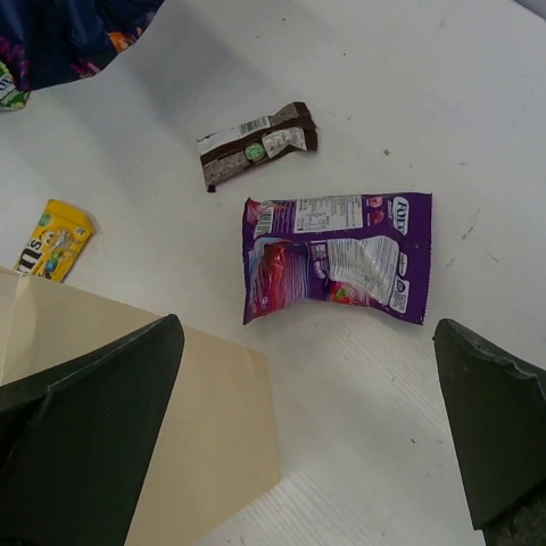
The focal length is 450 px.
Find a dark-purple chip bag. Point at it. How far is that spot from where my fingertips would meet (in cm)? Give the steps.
Where the fingertips would meet: at (307, 329), depth ≈ 14.9 cm
Dark-purple chip bag: at (342, 249), depth ≈ 36.0 cm
Forward = object depth − fingertip depth = 36.0 − 14.9 = 21.1 cm
Right of the fingertips ≈ 1.9 cm
Down from the fingertips ≈ -4.1 cm
Straight-line distance = √(forward² + right² + down²) = √(21.1² + 1.9² + (-4.1)²) = 21.6 cm
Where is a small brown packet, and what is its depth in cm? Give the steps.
Position in the image: (264, 139)
Edge pixels: (202, 166), (313, 122)
Size in the image = √((313 − 202)² + (166 − 122)²) = 119 px
Real size ≈ 11.9 cm
Distance = focal length × real size / size in the image = 450 × 11.9 / 119 = 45.0 cm
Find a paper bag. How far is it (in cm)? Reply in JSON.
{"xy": [26, 324], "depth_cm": 14.6}
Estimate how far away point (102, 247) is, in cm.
45.1
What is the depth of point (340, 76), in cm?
46.8
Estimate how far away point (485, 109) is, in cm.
43.7
